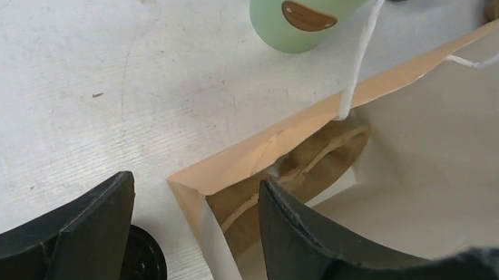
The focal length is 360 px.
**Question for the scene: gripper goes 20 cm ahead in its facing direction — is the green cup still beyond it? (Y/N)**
Y

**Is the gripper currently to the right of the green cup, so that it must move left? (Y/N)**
N

